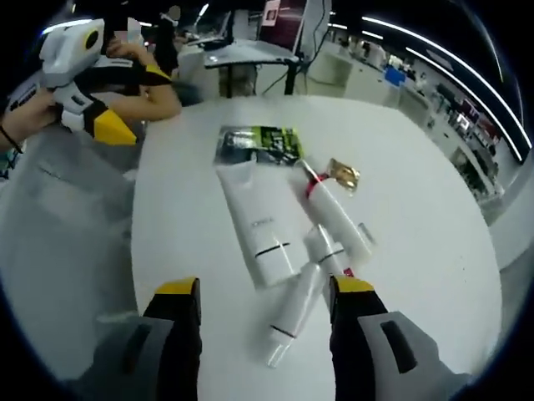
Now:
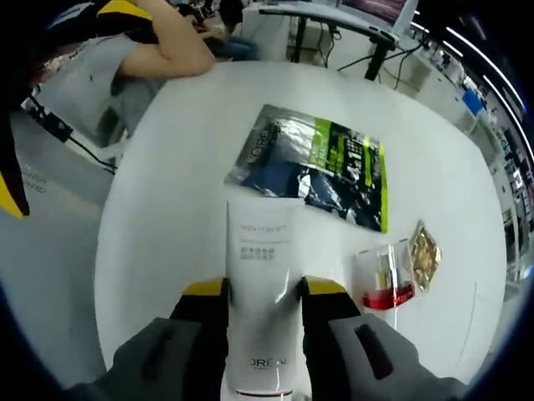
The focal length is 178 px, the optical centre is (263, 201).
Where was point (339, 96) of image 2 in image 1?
[264, 111]
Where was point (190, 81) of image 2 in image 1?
[168, 120]
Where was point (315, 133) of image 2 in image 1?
[252, 133]
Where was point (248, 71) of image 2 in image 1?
[205, 109]
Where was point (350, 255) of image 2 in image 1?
[288, 179]
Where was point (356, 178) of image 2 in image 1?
[280, 147]
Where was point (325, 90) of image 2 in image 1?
[255, 110]
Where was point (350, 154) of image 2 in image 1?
[274, 138]
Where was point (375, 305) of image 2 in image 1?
[310, 189]
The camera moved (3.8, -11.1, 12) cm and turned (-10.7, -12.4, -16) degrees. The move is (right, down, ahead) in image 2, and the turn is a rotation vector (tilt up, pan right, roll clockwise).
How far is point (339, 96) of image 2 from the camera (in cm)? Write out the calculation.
Match in image 1: (264, 111)
Lens distortion: too large to triangulate
Depth: about 22.4 cm
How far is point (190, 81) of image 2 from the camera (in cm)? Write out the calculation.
Match in image 1: (168, 120)
Lens distortion: too large to triangulate
Depth: about 23.2 cm
